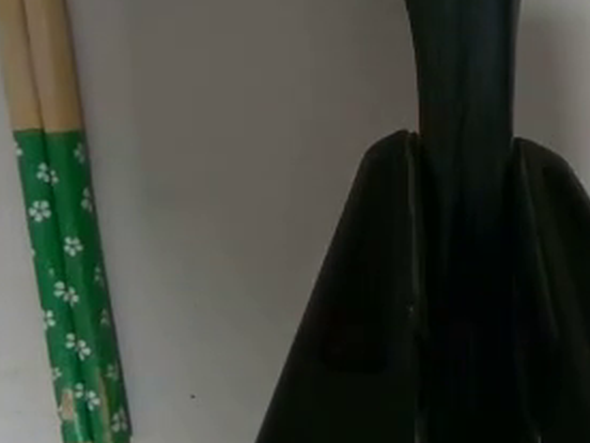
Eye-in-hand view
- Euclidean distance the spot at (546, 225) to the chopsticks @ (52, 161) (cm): 10.4
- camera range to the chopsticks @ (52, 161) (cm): 15.6
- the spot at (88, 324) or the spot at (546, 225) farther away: spot at (88, 324)
